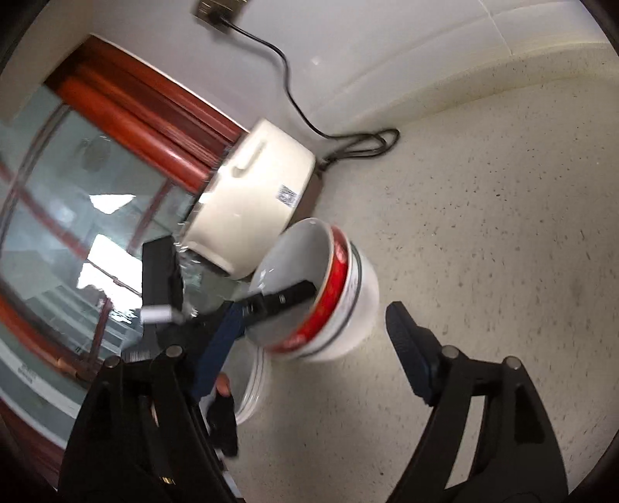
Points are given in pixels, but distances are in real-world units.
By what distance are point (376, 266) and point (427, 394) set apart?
0.549ft

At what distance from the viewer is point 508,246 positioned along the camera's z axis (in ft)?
0.420

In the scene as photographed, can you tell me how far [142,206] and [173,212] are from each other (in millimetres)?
96

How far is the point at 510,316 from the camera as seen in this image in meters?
0.107

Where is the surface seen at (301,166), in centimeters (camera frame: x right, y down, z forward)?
(-1.9, -13.1, 37.8)

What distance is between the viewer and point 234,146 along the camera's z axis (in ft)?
1.067

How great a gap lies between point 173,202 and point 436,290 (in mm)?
635

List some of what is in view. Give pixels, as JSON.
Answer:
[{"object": "plain white bowl", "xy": [360, 294]}]

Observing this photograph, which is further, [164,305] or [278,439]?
[278,439]

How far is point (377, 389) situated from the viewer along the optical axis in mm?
154

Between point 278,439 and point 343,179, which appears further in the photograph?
point 343,179

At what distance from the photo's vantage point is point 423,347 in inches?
3.00

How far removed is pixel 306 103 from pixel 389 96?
158mm

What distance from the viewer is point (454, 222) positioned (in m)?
0.176

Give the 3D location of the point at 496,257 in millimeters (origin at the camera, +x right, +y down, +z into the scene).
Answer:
(129, 8, 133)

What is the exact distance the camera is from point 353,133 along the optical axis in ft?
1.283

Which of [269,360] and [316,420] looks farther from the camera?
[269,360]

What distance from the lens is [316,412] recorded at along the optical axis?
7.15 inches
